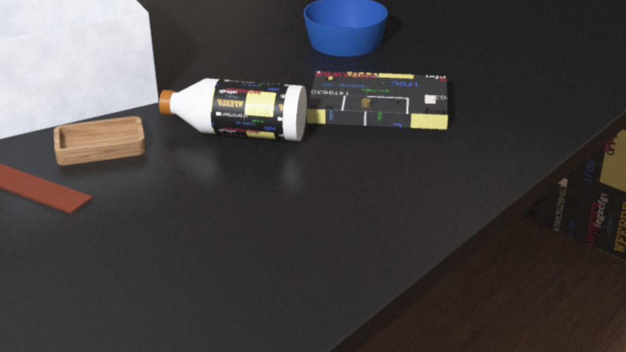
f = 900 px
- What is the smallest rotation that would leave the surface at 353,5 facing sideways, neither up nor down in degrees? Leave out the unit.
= 9
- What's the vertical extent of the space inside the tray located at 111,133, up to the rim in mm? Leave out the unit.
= 13
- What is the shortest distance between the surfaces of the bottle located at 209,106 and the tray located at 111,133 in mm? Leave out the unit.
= 25
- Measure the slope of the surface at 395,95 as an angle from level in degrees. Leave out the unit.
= 0
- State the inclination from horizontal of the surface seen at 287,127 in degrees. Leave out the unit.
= 87
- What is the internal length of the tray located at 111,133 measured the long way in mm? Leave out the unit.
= 90
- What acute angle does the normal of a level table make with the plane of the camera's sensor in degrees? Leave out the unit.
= 33
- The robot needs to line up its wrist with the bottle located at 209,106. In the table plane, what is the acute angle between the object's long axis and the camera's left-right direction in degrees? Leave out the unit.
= 11
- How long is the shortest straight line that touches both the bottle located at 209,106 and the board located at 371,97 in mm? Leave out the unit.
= 7
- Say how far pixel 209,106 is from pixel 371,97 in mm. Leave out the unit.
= 209
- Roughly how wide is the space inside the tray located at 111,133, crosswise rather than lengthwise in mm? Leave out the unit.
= 51
